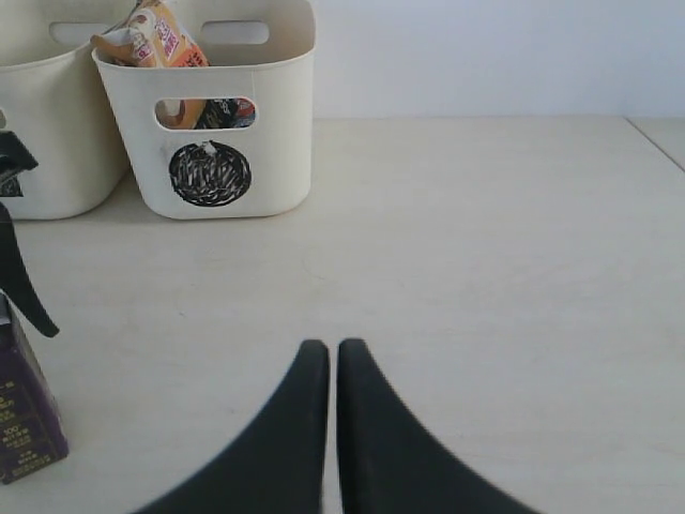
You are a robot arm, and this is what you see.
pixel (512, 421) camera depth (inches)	12.2
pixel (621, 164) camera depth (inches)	22.3
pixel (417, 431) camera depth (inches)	3.1
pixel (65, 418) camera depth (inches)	12.4
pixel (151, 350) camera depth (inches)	14.1
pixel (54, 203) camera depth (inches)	18.5
